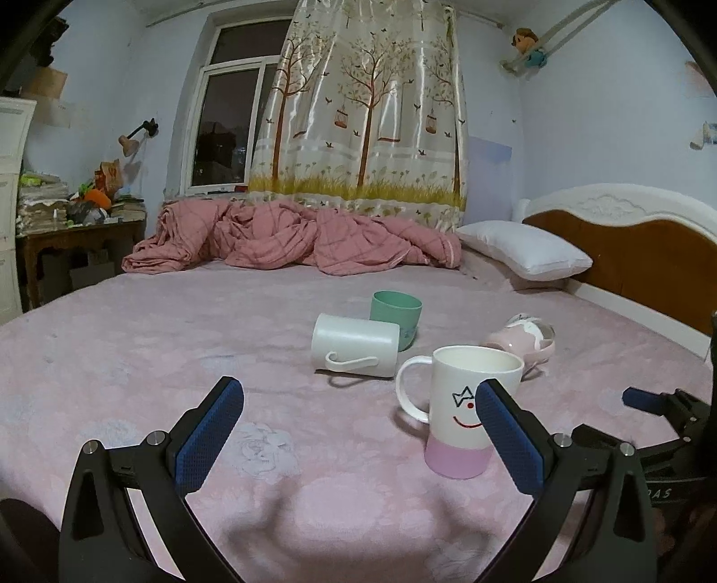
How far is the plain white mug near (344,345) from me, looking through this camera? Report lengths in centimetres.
34.7 centimetres.
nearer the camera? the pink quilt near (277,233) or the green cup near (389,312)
The green cup.
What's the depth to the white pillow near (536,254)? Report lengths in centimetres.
85.9 centimetres.
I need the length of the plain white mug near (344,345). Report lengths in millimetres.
111 millimetres.
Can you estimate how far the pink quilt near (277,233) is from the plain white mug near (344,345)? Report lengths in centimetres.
86.4 centimetres.
